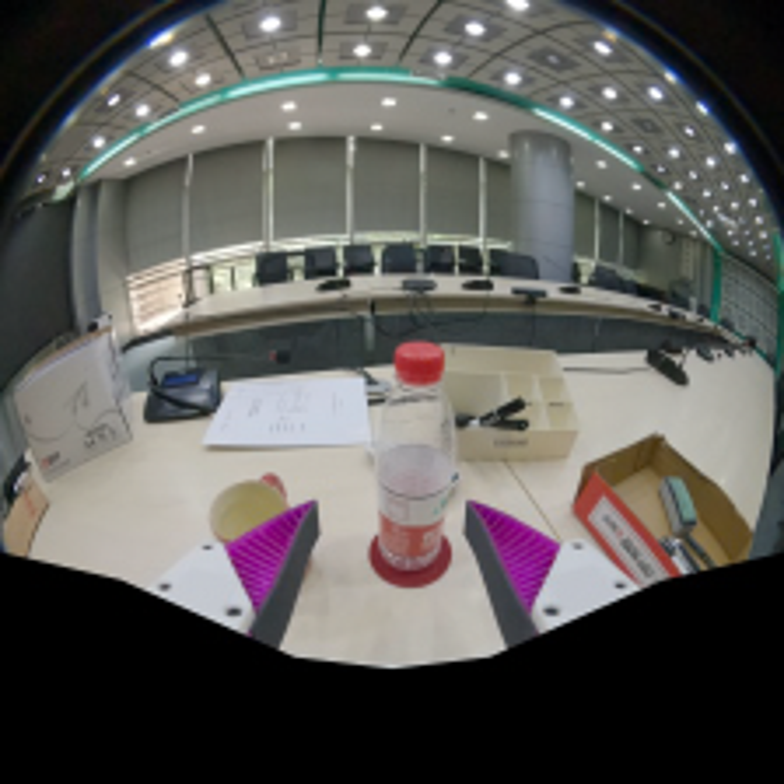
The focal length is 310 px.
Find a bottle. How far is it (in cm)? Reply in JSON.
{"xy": [414, 435], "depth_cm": 19.9}
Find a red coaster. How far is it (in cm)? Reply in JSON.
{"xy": [428, 575], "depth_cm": 27.2}
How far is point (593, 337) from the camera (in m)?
2.42
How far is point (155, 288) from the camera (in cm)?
364.7
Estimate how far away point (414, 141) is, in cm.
404.7
